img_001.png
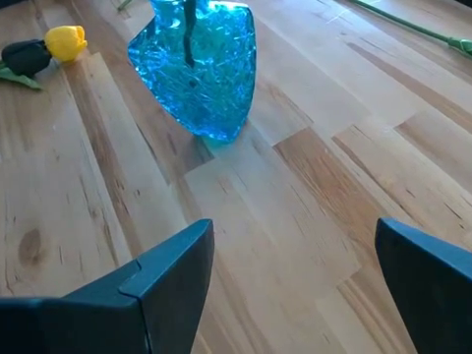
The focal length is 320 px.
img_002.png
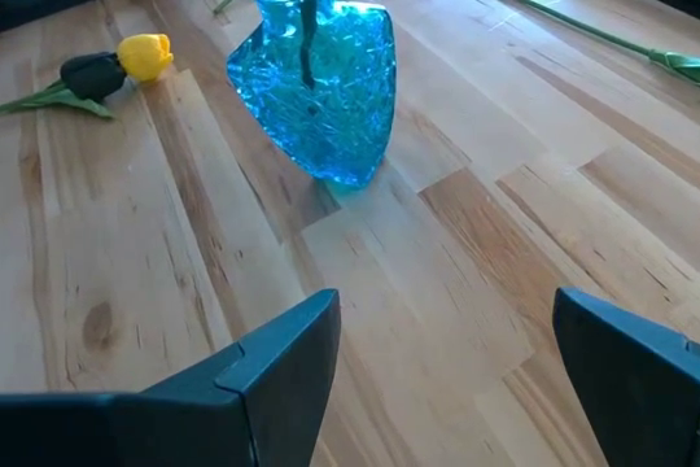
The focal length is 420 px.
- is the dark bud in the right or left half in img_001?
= left
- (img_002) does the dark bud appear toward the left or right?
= left
